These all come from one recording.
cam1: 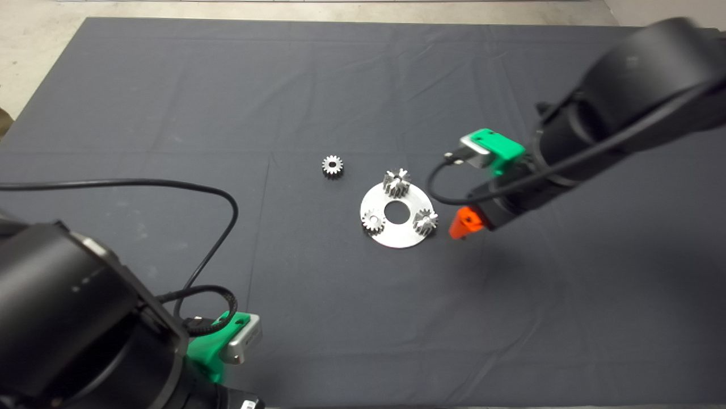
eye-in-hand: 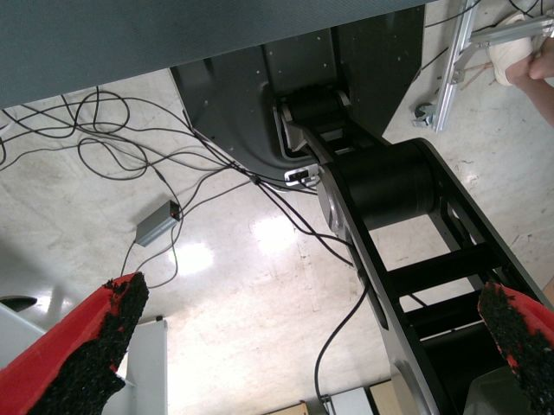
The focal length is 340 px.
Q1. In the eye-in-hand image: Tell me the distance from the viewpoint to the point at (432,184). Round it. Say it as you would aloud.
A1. Forty-nine centimetres.

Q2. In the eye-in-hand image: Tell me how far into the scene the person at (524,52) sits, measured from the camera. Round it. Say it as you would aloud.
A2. One hundred eighteen centimetres.

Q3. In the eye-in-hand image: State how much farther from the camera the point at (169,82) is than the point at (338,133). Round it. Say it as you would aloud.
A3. Twenty-nine centimetres.

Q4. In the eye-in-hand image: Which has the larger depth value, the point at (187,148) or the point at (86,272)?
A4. The point at (86,272).

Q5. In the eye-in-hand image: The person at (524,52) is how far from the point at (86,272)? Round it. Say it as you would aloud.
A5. Two hundred two centimetres.

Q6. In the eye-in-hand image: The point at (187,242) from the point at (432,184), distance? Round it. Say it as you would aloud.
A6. One hundred thirty-three centimetres.

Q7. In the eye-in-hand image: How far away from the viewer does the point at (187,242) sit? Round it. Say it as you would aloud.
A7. One hundred sixty-two centimetres.

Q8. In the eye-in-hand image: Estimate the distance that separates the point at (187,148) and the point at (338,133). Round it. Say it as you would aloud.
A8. Sixty-eight centimetres.

